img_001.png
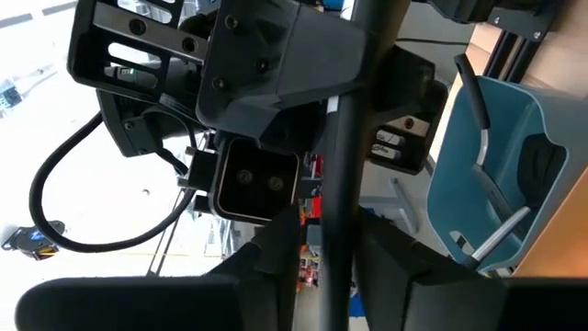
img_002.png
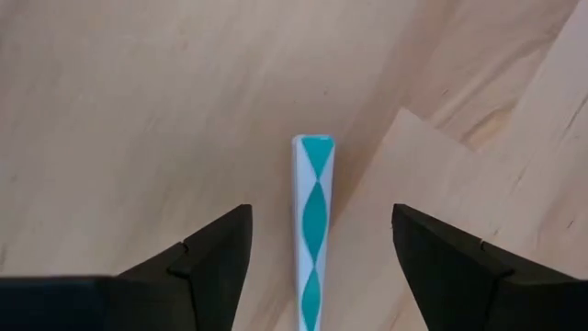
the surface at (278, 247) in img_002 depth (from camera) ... 124 millimeters.
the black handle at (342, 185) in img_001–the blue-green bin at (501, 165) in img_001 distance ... 548 millimeters.
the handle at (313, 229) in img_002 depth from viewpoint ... 115 millimeters.
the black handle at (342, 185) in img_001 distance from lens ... 87 millimeters.
